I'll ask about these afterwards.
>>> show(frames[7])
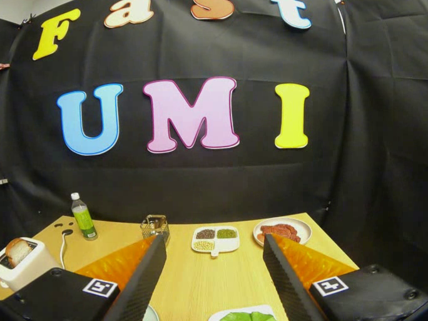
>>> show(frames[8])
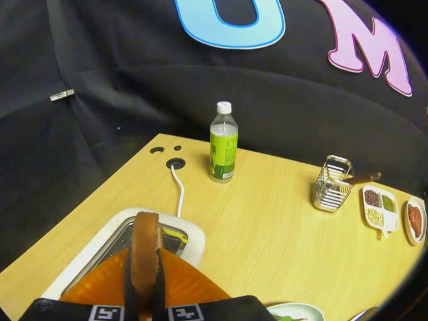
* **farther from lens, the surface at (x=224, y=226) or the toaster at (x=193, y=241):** the surface at (x=224, y=226)
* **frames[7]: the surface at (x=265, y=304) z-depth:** 35 centimeters
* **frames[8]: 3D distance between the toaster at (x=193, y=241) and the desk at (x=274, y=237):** 25 centimeters
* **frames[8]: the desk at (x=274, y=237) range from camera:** 37 centimeters
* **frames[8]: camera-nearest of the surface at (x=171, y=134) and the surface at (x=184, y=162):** the surface at (x=184, y=162)
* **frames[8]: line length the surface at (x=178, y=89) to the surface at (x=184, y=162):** 27 centimeters
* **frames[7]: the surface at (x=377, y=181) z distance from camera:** 75 centimeters
